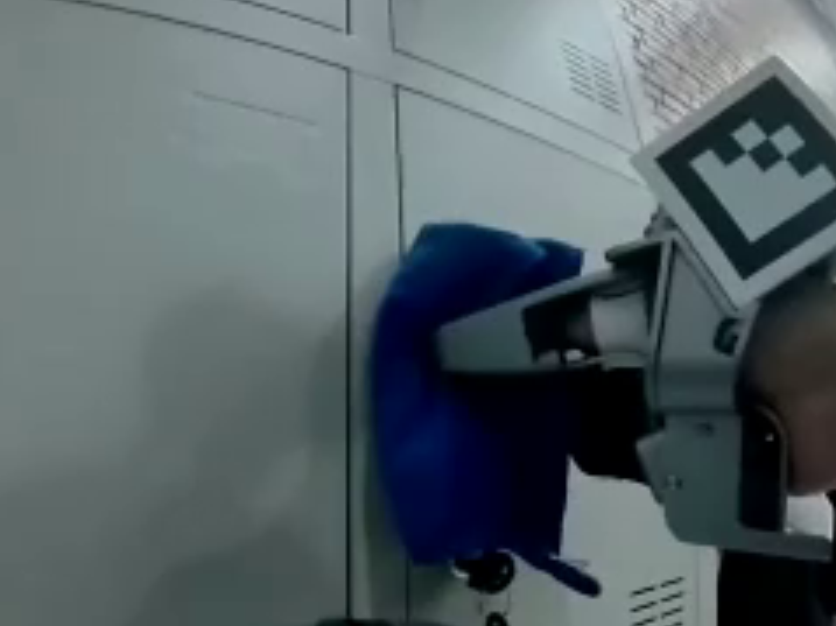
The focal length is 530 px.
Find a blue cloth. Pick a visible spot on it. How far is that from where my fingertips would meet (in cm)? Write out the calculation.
Where the fingertips would meet: at (395, 615), depth ≈ 11.0 cm
Blue cloth: at (470, 449), depth ≈ 23.3 cm
Ahead = object depth − fingertip depth = 23.3 − 11.0 = 12.3 cm
Right of the fingertips ≈ 4.2 cm
Down from the fingertips ≈ -1.9 cm
Straight-line distance = √(ahead² + right² + down²) = √(12.3² + 4.2² + (-1.9)²) = 13.1 cm
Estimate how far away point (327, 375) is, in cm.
24.9
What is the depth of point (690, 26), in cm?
195.6
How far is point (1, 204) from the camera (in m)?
0.20
